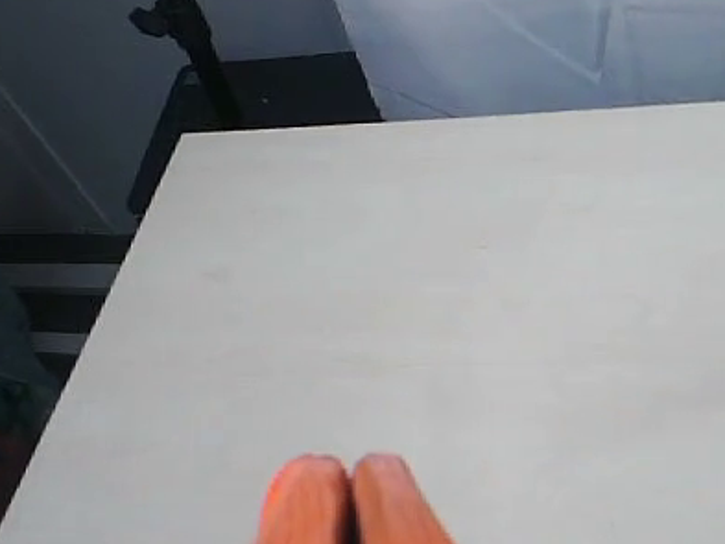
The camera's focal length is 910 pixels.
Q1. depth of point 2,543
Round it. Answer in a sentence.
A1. The estimated depth of point 2,543 from the camera is 52 cm.

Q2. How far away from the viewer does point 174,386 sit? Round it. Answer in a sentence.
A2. Seen from the camera, point 174,386 lies at a depth of 57 cm.

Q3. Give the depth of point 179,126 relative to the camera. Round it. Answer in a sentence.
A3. The depth at point 179,126 is 91 cm.

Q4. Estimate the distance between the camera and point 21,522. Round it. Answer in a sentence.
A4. The range from the camera to point 21,522 is 53 cm.

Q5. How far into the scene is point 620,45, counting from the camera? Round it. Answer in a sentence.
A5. Point 620,45 appears at a camera distance of 67 cm.

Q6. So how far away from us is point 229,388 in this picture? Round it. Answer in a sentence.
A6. Point 229,388 appears at a camera distance of 55 cm.

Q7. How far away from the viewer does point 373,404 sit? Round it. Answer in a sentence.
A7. The depth at point 373,404 is 52 cm.

